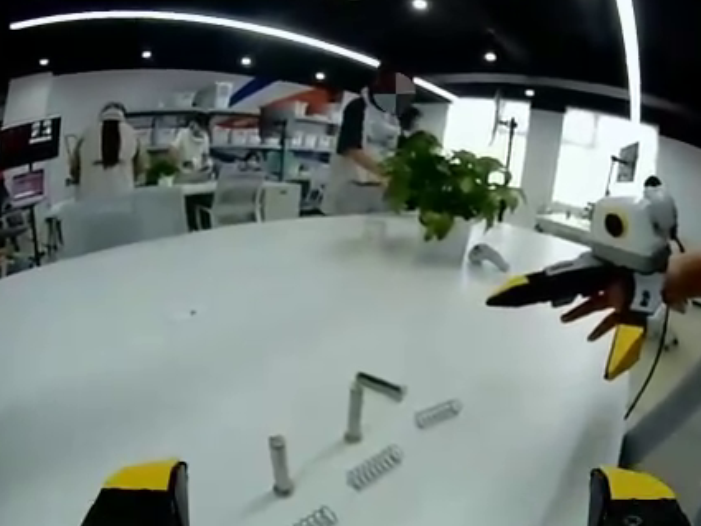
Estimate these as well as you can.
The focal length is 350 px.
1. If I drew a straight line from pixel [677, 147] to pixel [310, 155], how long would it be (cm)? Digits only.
533.3
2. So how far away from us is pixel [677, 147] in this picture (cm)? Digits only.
296.3
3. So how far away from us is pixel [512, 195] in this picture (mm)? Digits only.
882
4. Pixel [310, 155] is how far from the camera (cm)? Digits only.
511.0
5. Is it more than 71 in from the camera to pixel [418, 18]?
yes
